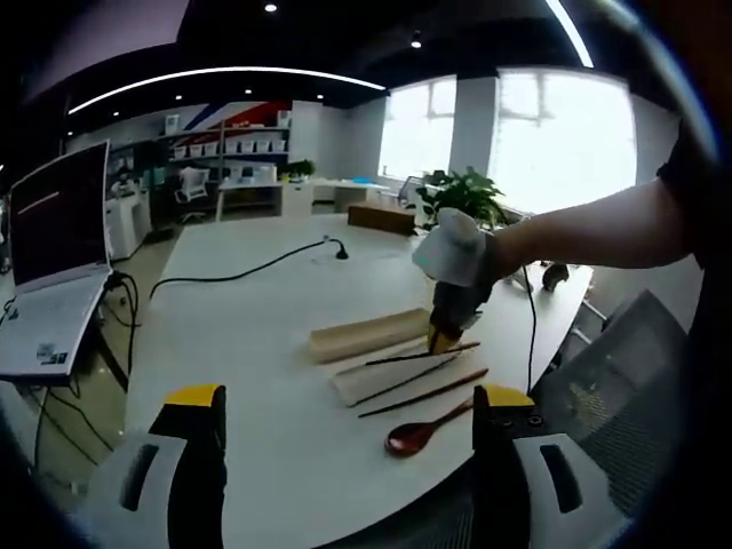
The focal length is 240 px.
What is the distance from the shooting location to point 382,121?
13.730 feet

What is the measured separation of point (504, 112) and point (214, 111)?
233.93 inches

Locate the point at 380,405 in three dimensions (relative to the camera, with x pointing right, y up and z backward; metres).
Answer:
(0.027, -0.168, -0.289)

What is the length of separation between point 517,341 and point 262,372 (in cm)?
49.3

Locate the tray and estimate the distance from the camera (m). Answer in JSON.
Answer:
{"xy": [383, 378], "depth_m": 0.333}

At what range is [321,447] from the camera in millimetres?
224

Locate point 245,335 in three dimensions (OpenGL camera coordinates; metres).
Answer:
(-0.197, -0.098, -0.377)

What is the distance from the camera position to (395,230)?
42.23 inches

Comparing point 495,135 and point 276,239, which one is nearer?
point 276,239

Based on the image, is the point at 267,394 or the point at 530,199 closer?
the point at 267,394

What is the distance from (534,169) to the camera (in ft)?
6.341

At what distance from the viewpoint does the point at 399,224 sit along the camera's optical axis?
1.059 metres

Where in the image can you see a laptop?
(57, 257)

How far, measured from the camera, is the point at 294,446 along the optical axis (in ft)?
0.720

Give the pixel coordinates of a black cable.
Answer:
(246, 271)

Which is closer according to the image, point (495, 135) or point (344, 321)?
point (344, 321)

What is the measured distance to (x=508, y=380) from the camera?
0.330 metres

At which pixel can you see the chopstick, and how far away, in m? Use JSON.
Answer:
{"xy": [421, 355], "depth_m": 0.381}

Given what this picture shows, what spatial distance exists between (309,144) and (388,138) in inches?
84.27

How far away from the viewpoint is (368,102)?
14.669ft

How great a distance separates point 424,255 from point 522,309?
498 mm

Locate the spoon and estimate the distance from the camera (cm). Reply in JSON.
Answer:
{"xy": [421, 432], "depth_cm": 23.9}
